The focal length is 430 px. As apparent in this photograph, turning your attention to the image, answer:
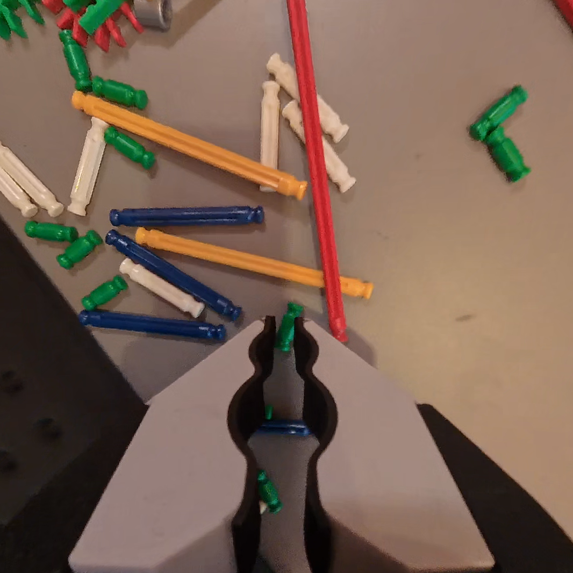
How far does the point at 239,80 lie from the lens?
6.36 inches

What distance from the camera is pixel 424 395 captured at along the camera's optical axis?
157mm

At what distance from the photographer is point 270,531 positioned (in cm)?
16.4

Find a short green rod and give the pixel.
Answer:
(288, 322)

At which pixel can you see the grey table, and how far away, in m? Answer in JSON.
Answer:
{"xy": [522, 350], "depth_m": 0.153}

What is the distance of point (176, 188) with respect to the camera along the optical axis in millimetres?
165

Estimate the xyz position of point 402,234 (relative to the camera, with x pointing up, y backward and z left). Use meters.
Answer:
(0.017, -0.157, -0.041)

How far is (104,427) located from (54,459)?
0.022 metres

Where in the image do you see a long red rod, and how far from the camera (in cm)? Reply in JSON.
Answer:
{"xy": [313, 138], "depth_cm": 15.0}

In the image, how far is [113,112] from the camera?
0.159 meters

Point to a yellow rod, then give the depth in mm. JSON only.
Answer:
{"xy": [254, 264], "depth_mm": 157}

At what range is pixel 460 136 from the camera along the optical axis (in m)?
0.155

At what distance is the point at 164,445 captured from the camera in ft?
0.259

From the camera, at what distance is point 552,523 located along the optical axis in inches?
2.54

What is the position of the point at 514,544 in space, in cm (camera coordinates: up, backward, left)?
(-4.0, -6.1, -3.5)
